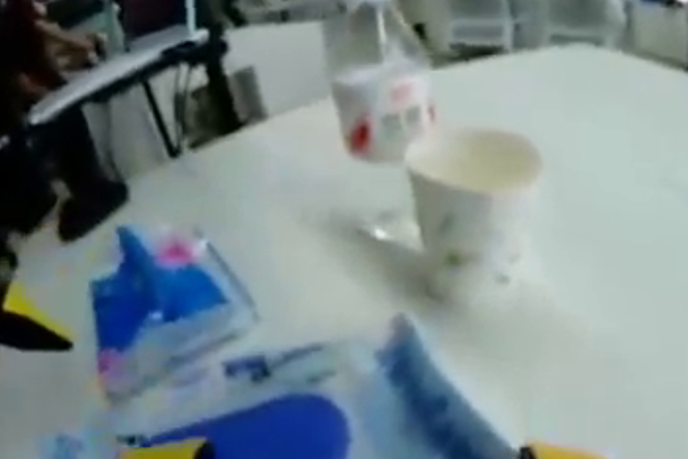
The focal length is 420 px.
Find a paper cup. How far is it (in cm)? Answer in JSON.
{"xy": [471, 175], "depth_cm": 18.6}
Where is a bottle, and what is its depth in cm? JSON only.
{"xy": [375, 53], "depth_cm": 20.9}
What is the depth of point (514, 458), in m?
0.12
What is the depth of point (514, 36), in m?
2.42
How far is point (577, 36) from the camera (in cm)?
210.4
